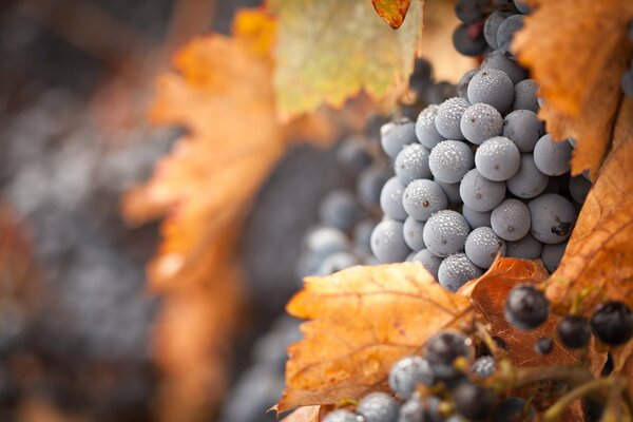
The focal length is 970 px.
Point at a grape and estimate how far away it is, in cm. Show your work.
Location: (445, 233)
Edges: (432, 252), (459, 213)
Span in the image = √((459 − 432)² + (252 − 213)²) = 47 px
True span ≈ 1.4 cm
Distance = focal length × true span ÷ span in the image = 970 × 1.4 ÷ 47 = 28.9 cm
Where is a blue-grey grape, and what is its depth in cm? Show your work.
Location: (552, 218)
Edges: (545, 193), (557, 243)
Span in the image = √((557 − 545)² + (243 − 193)²) = 51 px
True span ≈ 1.5 cm
Distance = focal length × true span ÷ span in the image = 970 × 1.5 ÷ 51 = 28.5 cm
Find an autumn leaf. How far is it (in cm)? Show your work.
Location: (363, 330)
Edges: (279, 404), (435, 282)
Span in the image = √((435 − 279)² + (404 − 282)²) = 198 px
True span ≈ 5.6 cm
Distance = focal length × true span ÷ span in the image = 970 × 5.6 ÷ 198 = 27.4 cm
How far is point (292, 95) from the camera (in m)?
0.36
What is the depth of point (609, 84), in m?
0.27
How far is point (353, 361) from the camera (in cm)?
27.5
